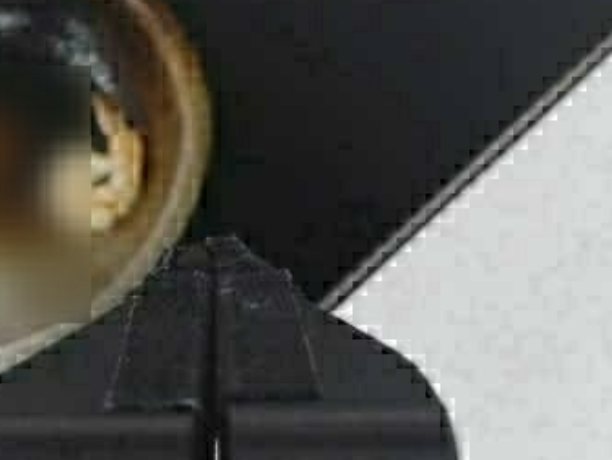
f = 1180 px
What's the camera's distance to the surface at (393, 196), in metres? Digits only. 0.475
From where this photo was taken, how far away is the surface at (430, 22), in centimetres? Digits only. 51.2
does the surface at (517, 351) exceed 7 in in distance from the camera Yes
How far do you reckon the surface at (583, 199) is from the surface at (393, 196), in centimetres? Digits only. 7.7
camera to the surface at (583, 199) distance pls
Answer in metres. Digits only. 0.478
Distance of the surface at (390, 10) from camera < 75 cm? Yes
